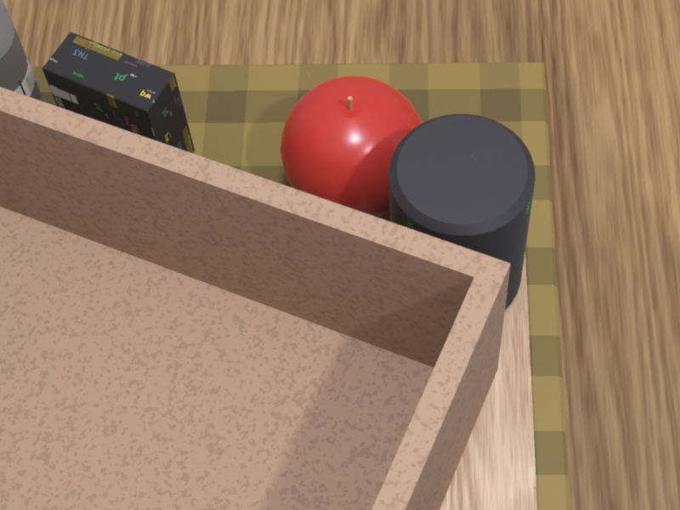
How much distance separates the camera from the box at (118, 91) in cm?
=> about 74.1 centimetres
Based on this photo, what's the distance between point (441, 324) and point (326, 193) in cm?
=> about 10.7 centimetres
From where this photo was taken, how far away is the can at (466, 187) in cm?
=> about 66.0 centimetres
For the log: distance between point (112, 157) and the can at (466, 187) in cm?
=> about 18.2 centimetres
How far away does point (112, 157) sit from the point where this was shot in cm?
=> about 67.7 centimetres
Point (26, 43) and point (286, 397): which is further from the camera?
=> point (26, 43)
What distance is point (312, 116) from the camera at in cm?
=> about 73.2 centimetres
